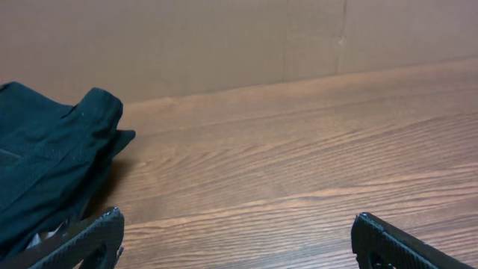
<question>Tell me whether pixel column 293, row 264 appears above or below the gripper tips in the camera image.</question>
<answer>below</answer>
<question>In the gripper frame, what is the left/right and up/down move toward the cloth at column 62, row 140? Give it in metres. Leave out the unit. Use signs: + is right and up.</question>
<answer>(-0.191, -0.047)</answer>
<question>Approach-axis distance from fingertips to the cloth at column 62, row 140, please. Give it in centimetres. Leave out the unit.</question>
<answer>15.9</answer>
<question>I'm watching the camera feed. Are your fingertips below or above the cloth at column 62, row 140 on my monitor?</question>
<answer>below</answer>
